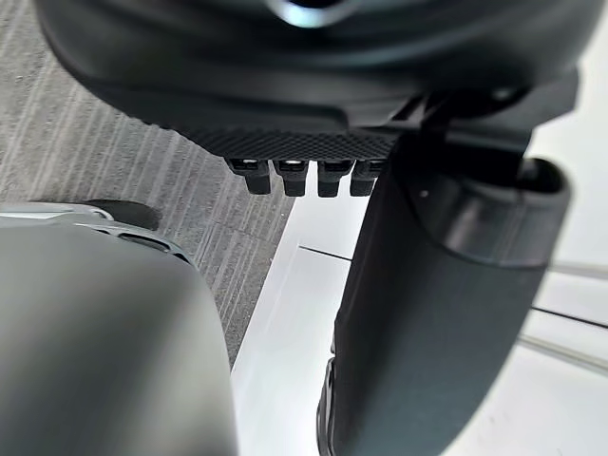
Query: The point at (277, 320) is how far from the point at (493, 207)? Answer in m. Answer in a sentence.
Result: The estimated distance from the point at (277, 320) to the point at (493, 207) is 0.547 m.
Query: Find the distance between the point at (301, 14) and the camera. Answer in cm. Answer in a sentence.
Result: The range from the camera to the point at (301, 14) is 3.9 cm.
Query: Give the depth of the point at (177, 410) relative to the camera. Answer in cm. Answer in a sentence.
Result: In this image, the depth of the point at (177, 410) is roughly 13.5 cm.
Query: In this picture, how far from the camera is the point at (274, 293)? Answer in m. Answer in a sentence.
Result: From the viewpoint of this photo, the point at (274, 293) is 0.600 m away.
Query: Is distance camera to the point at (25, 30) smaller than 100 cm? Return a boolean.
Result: True
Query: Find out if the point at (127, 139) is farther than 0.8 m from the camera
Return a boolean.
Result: False
